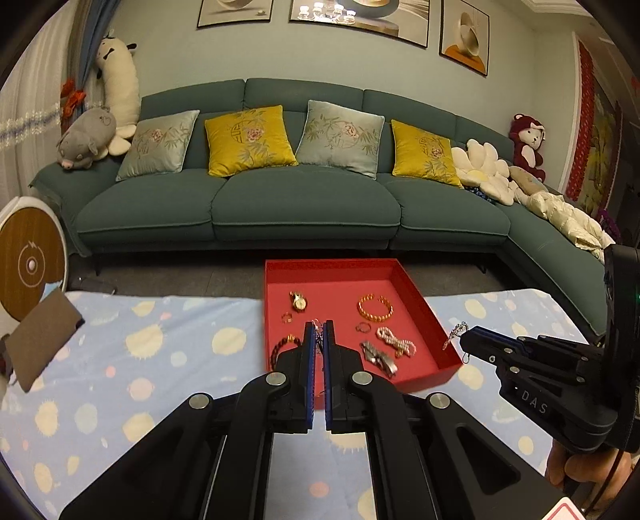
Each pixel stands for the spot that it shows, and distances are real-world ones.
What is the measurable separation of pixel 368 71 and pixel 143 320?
171.0 cm

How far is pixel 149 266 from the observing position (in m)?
1.03

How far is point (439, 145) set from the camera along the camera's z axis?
119.6 cm

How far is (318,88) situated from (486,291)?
148.7 cm

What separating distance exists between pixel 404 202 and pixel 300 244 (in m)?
0.45

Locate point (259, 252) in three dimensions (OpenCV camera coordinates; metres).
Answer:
(-0.308, -0.081, 1.202)

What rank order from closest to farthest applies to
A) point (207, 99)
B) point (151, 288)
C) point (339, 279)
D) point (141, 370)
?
1. point (141, 370)
2. point (339, 279)
3. point (151, 288)
4. point (207, 99)

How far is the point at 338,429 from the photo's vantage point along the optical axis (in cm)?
6.7

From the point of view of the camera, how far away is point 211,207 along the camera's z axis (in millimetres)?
798

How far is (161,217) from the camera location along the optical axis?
29.55 inches

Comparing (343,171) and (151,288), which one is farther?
(343,171)

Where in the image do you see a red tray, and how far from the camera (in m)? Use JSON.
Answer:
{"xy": [420, 317], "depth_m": 0.368}

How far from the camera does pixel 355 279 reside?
1.501ft

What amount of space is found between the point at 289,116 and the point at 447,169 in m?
0.92

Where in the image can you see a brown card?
(40, 340)

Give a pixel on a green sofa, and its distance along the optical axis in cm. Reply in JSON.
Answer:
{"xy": [304, 208], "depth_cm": 84.4}

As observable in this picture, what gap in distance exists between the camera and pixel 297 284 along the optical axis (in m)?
0.44

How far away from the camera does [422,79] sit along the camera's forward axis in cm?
123.5

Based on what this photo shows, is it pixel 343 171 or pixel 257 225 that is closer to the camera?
pixel 257 225

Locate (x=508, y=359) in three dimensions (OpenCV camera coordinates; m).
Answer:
(0.123, 0.060, 0.122)
